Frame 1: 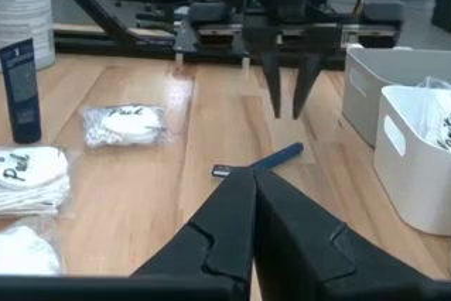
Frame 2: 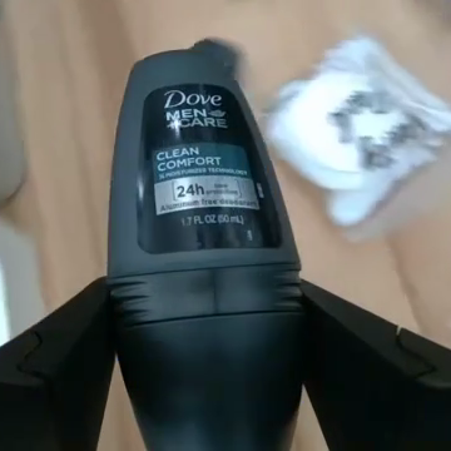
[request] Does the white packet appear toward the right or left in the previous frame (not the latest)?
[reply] Left.
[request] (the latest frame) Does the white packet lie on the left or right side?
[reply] Right.
